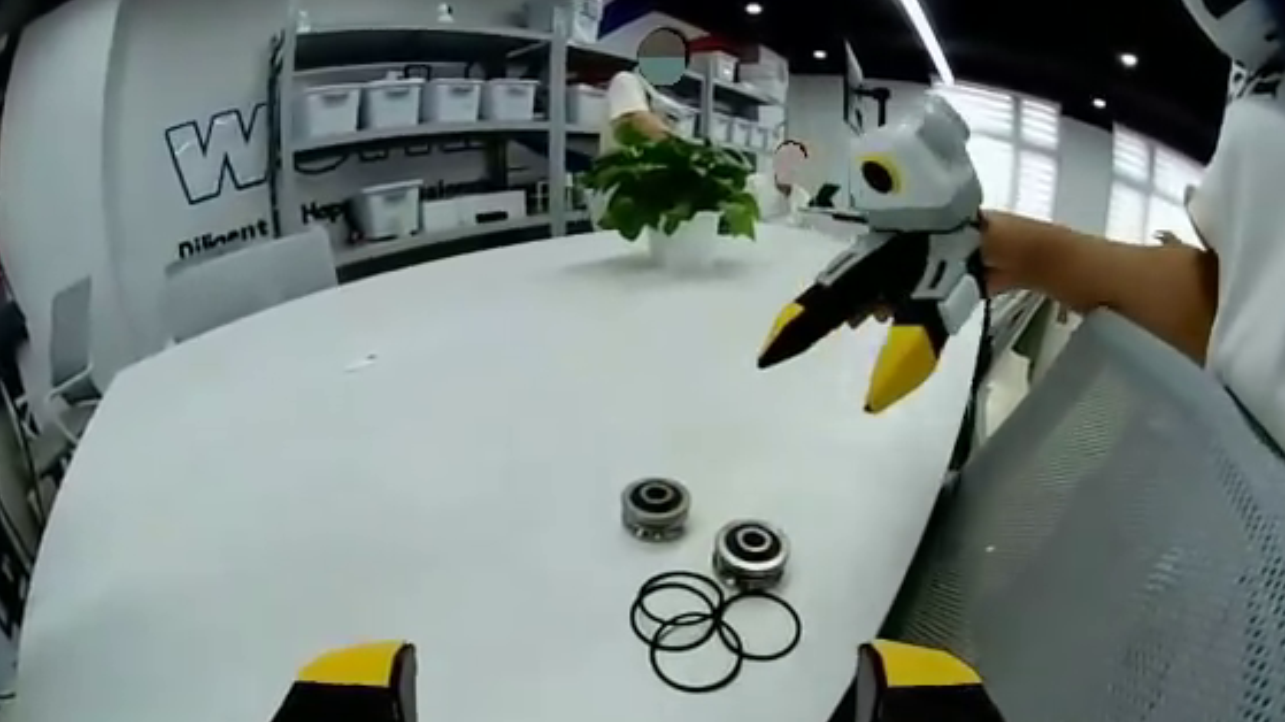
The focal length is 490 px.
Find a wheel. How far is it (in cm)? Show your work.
Location: (656, 509)
Opposite edges: (624, 510), (688, 510)
Span in the image = 688 − 624 = 64 px
Physical span ≈ 3.7 cm
Depth = focal length × physical span / span in the image = 490 × 3.7 / 64 = 28.3 cm
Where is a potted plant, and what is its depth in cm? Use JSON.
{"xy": [667, 185], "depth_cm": 83.9}
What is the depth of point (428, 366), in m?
0.504
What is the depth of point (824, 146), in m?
4.793
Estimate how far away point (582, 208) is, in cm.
274.1
